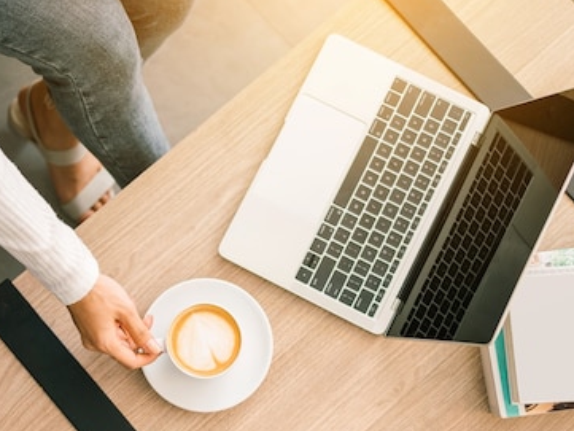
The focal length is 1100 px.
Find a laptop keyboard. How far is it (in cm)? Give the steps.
Position in the image: (382, 196)
Endpoints: (334, 298), (433, 97)
Apparent span = sqrt((433 - 334)**2 + (298 - 97)**2) = 224 px
Actual span ~ 26.4 cm
Distance from the camera = focal length * actual span / apparent span = 1100 * 26.4 / 224 = 129.6 cm
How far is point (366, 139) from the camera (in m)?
1.317
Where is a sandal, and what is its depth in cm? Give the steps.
Position in the image: (61, 159)
Endpoints: (11, 102), (97, 202)
Apparent span = sqrt((97 - 11)**2 + (202 - 102)**2) = 132 px
Actual span ~ 23.4 cm
Distance from the camera = focal length * actual span / apparent span = 1100 * 23.4 / 132 = 195.0 cm
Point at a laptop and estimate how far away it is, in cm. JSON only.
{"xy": [407, 194], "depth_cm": 130.9}
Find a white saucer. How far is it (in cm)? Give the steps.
Position in the image: (237, 372)
Endpoints: (205, 411), (218, 280)
Apparent span = sqrt((218 - 205)**2 + (411 - 280)**2) = 132 px
Actual span ~ 15.2 cm
Distance from the camera = focal length * actual span / apparent span = 1100 * 15.2 / 132 = 126.7 cm
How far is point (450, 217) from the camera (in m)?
1.290
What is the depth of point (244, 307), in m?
1.284
